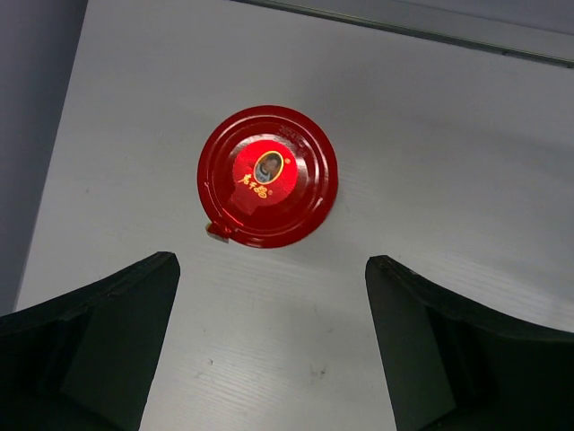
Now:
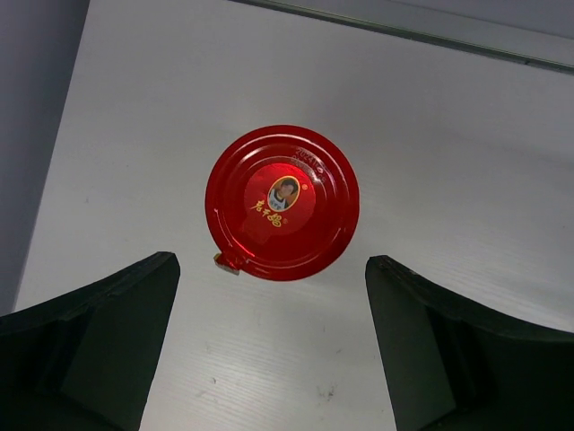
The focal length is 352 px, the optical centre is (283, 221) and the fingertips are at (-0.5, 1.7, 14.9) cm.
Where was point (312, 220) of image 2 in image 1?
[295, 191]
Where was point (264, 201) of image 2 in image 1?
[250, 175]
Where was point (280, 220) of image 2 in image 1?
[265, 192]
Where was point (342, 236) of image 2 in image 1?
[322, 206]
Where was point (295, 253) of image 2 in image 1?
[280, 222]
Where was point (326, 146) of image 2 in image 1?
[308, 125]
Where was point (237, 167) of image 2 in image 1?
[226, 144]
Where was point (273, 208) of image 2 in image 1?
[259, 181]
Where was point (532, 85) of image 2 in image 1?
[509, 74]
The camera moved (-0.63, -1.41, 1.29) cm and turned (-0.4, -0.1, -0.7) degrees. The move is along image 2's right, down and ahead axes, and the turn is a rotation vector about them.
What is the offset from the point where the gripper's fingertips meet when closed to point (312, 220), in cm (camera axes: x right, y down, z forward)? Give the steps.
Same point in image 1: (295, 191)
Lens distortion: small
Corrected for the turn = (295, 191) rotated by (0.4, 0.1, 0.7) degrees = (296, 189)
Parallax in y = 189 - 220 = -31 px
Pixels from centre = 189 - 221 = -32 px
Depth = (focal length * move down - pixels from centre * move ahead) / parallax = (352 * (-1.41) - (-32) * 1.29) / (-31) = (-496.32 - (-41.28)) / (-31) = -455.04 / (-31) = 14.7 cm
Right of the camera = (x - centre x) * depth / focal length = (312 - 283) * 14.7 / 352 = 1.2 cm
Down from the camera = (y - centre y) * depth / focal length = (220 - 221) * 14.7 / 352 = 0.0 cm
From the fingertips = (right, down, depth) - fingertips = (1.2, 0.0, 14.7) - (-0.5, 1.7, 14.9) = (1.7, -1.7, -0.2) cm
Between the fingers? maybe
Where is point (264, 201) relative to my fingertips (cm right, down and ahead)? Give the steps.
Same point in image 1: (250, 175)
Lens distortion: small
Corrected for the turn = (250, 175) rotated by (0.4, 0.1, 0.7) degrees = (251, 172)
Parallax in y = 172 - 201 = -29 px
Pixels from centre = 172 - 221 = -49 px
Depth = (focal length * move down - pixels from centre * move ahead) / parallax = (352 * (-1.41) - (-49) * 1.29) / (-29) = (-496.32 - (-63.21)) / (-29) = -433.11 / (-29) = 14.9 cm
Right of the camera = (x - centre x) * depth / focal length = (264 - 283) * 14.9 / 352 = -0.8 cm
Down from the camera = (y - centre y) * depth / focal length = (201 - 221) * 14.9 / 352 = -0.8 cm
From the fingertips = (right, down, depth) - fingertips = (-0.8, -0.8, 14.9) - (-0.5, 1.7, 14.9) = (-0.3, -2.5, 0.0) cm
Between the fingers? no
